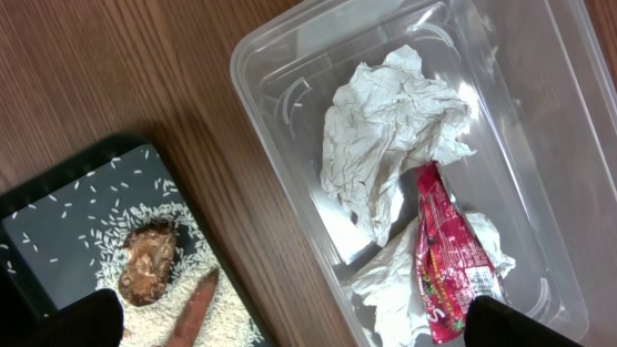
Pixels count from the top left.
When the spot at pixel (558, 255) and the spot at pixel (502, 22) are compared by camera distance, the farther is the spot at pixel (558, 255).
The spot at pixel (109, 31) lies at a distance from the spot at pixel (482, 93) of about 12.0 inches.
The depth of the spot at pixel (147, 17) is 11.1 inches.
The distance between the lens and the spot at pixel (179, 136) is 11.5 inches.
The camera's distance to the spot at pixel (482, 93) comes out to 11.9 inches.
